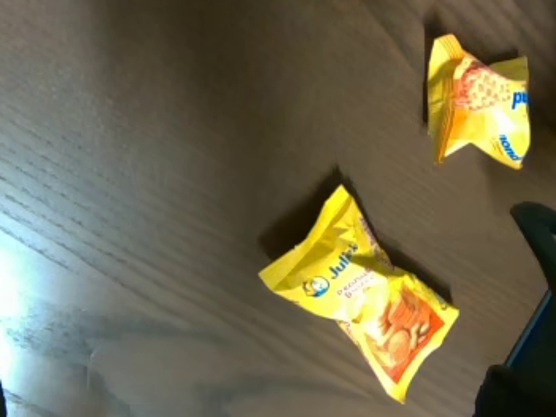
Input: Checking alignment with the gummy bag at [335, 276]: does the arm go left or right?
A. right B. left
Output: A
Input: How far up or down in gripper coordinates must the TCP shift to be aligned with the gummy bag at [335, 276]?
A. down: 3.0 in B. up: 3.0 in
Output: A
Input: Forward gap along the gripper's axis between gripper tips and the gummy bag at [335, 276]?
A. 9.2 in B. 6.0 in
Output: B
